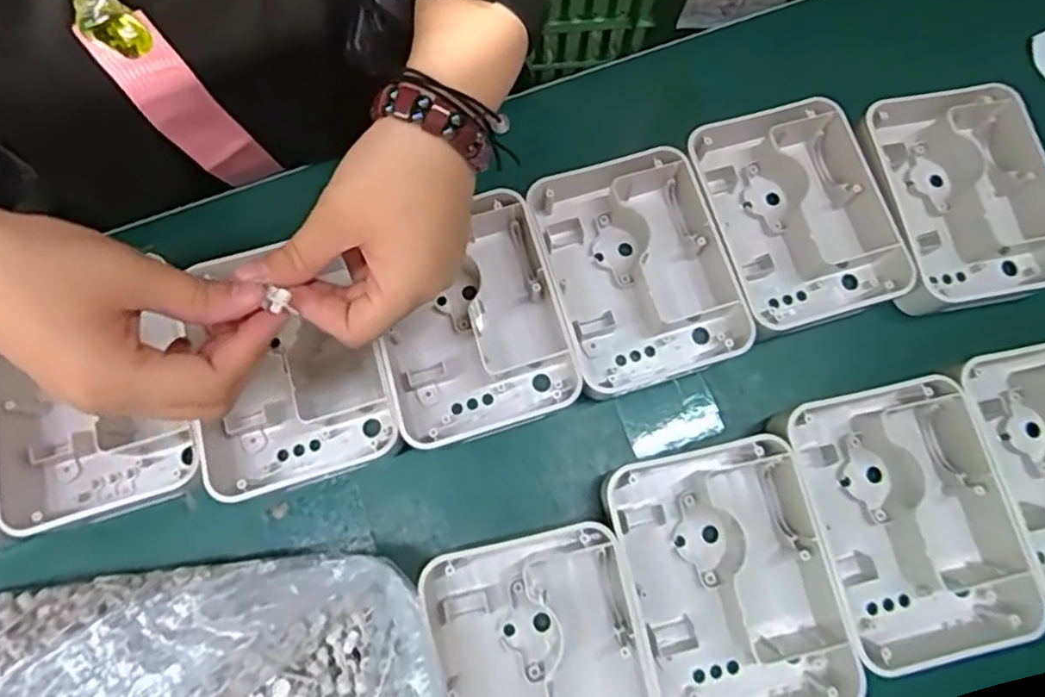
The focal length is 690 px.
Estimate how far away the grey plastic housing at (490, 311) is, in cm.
39.2
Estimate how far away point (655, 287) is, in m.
0.386
